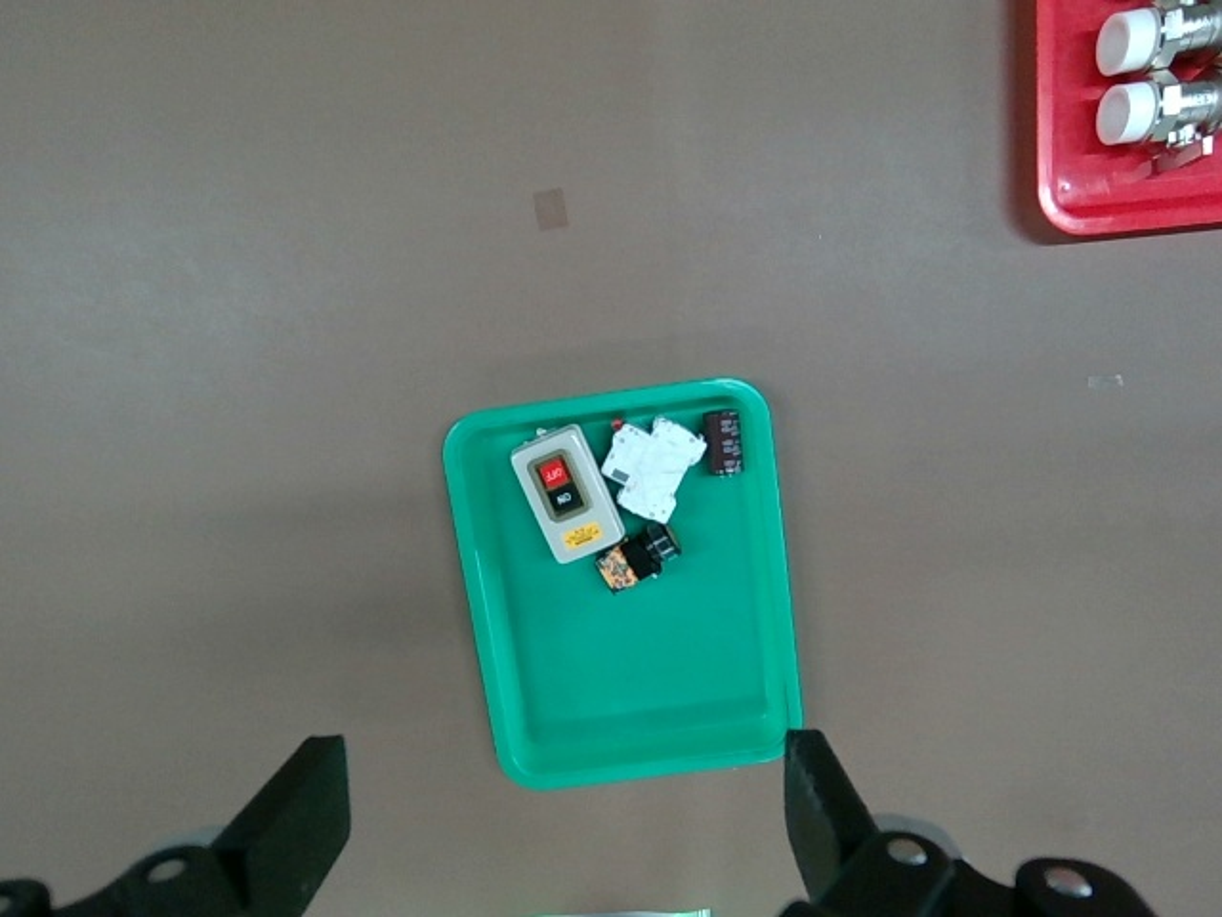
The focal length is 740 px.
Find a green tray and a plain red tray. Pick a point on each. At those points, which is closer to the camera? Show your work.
Green tray: at (669, 677), depth ≈ 65.0 cm
Plain red tray: at (1096, 190), depth ≈ 58.5 cm
Depths: 58.5 < 65.0
Answer: plain red tray
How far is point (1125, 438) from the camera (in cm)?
61.7
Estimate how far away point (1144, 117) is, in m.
0.551
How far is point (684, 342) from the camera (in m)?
0.606
